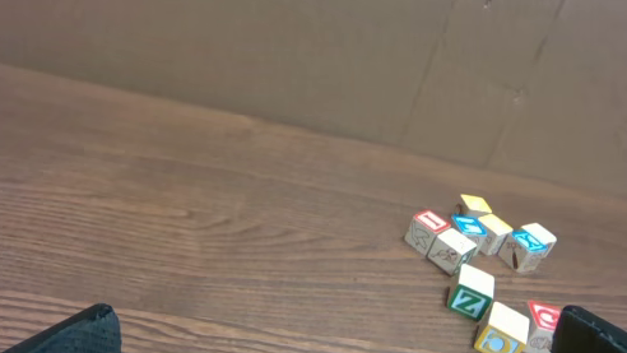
What's the range from the camera to point x=621, y=152? In cm, please.
Answer:
63.4
Please report the distance between the lens and point x=167, y=323. In cm, please.
Answer:
28.3
whats closer to the camera point x=97, y=165 or point x=556, y=120
Answer:
point x=97, y=165
Point x=9, y=302 — depth? In cm, please.
Answer:
27.0
Distance of point x=167, y=323 relative to point x=621, y=152? In cm, please.
Answer:
70.0
What's the depth of point x=454, y=165 in this frame? In cm, please.
Answer:
62.9
